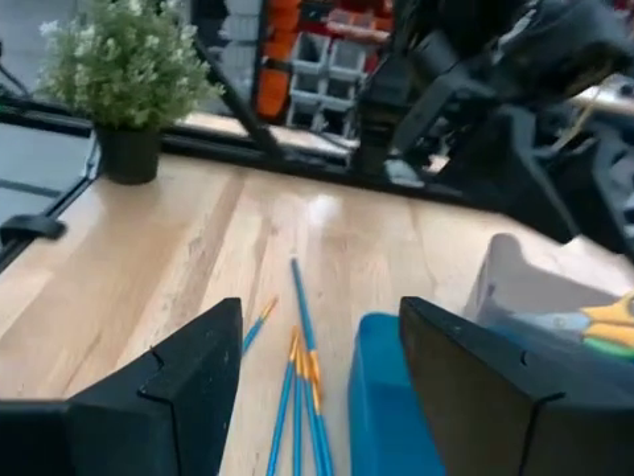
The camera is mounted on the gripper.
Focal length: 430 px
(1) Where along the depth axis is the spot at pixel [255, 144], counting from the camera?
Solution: 62.0 centimetres
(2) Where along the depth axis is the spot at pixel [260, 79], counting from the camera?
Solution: 244.4 centimetres
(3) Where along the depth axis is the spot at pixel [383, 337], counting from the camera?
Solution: 33.8 centimetres
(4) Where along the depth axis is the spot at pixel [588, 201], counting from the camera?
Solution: 29.1 centimetres
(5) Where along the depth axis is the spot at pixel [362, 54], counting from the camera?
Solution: 204.8 centimetres
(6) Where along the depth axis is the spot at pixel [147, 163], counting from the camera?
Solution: 51.7 centimetres
